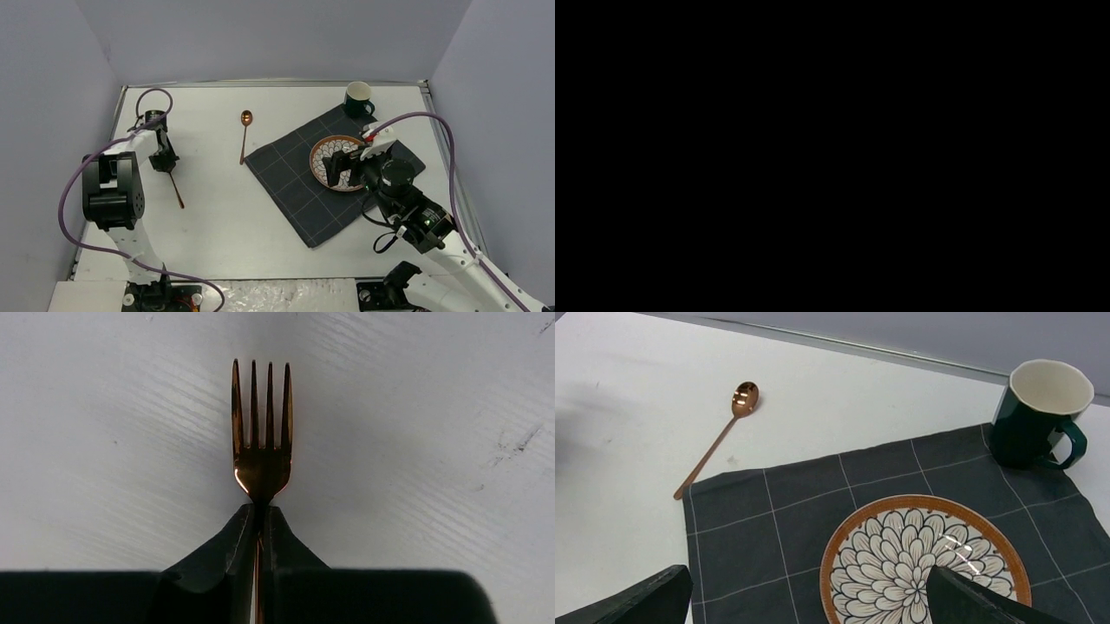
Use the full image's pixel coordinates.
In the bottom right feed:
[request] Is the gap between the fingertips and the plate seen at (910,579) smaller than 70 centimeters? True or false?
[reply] true
